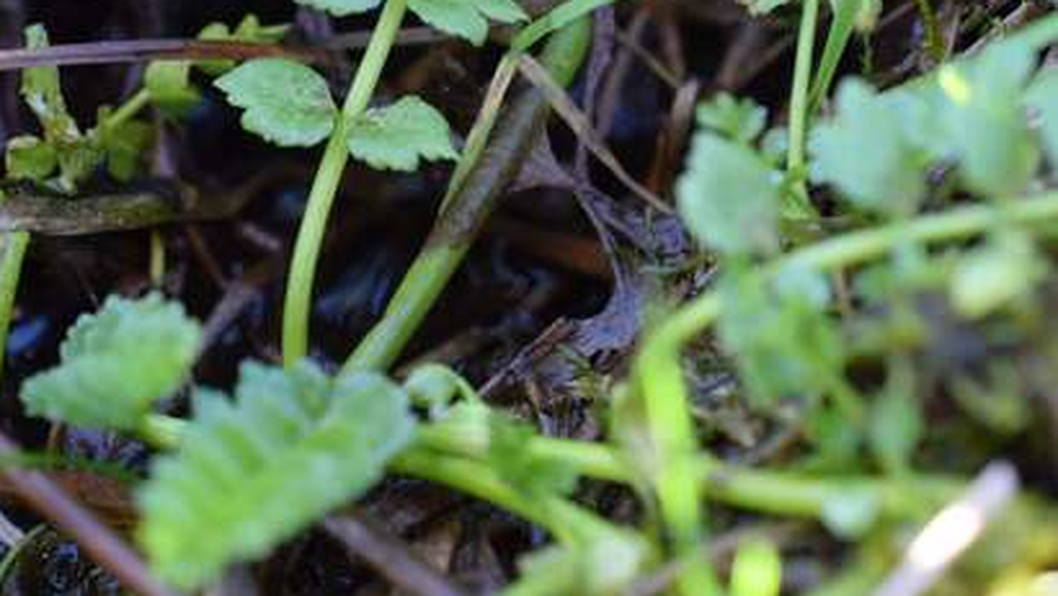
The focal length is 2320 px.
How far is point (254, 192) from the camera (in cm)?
28.1
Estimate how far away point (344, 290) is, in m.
0.276
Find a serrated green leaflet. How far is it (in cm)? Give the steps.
Position in the image: (267, 465)
Endpoints: (143, 543), (396, 385)
Apparent span = √((396 - 143)² + (543 - 385)²) = 298 px
Actual span ≈ 2.4 cm
Depth = focal length · actual span / apparent span = 2320 · 2.4 / 298 = 18.7 cm
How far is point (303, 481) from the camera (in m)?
0.187
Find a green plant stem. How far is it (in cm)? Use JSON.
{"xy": [370, 78], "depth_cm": 23.2}
